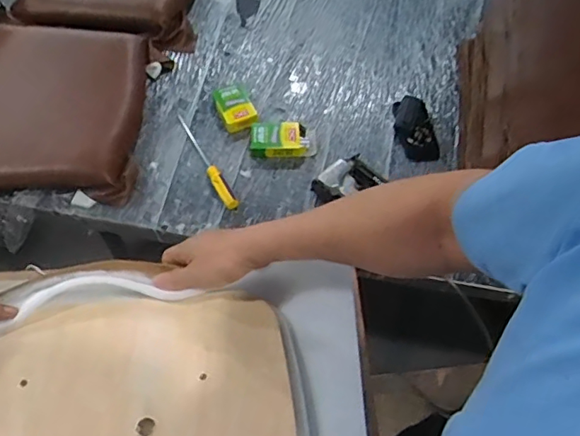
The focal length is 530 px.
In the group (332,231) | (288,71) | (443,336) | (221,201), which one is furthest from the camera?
(443,336)

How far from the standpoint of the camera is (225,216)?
3.700ft

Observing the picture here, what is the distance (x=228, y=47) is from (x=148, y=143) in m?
0.36

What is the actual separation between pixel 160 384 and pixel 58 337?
0.13m

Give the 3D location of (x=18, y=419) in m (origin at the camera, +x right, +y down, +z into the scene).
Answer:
(-0.281, 0.208, 0.552)

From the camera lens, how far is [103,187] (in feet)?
3.69

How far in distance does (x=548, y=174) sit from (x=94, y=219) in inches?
38.59

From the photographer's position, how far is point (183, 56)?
1370 mm

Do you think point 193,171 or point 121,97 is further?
point 121,97

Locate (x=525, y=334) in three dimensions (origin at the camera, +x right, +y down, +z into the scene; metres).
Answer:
(0.136, 0.067, 0.308)

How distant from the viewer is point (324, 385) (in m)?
0.60

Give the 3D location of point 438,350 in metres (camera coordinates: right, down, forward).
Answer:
(0.452, 0.402, 1.624)

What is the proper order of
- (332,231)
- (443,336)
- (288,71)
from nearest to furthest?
(332,231)
(288,71)
(443,336)

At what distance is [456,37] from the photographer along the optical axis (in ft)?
4.53

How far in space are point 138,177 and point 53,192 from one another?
0.594ft

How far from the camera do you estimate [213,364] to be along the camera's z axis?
587mm

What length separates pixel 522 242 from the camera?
351 mm

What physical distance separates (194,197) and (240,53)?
17.63 inches

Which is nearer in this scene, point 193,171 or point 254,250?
point 254,250

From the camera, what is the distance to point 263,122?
124.0cm

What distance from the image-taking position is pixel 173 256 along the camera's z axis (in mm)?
639

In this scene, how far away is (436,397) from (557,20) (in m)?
0.96

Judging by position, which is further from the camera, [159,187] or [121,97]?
[121,97]
